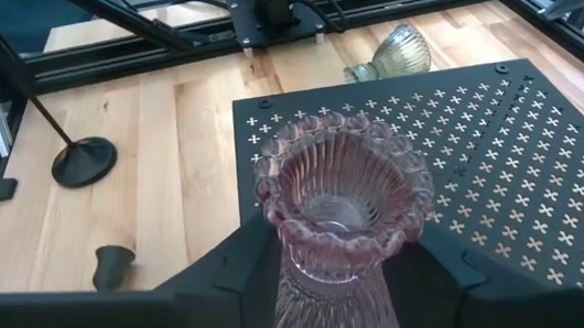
[INFO] range to the point at 520,115: 22 centimeters
[INFO] the point at 528,140 range from camera: 21 centimeters
[INFO] the point at 488,238 range from camera: 18 centimeters
[INFO] the point at 516,254 depth (from camera): 17 centimeters
[INFO] depth reading for the point at 54,76: 49 centimeters
[INFO] estimated 3D distance, the point at 310,83 to the point at 488,238: 33 centimeters
[INFO] estimated depth of the point at 131,119: 45 centimeters
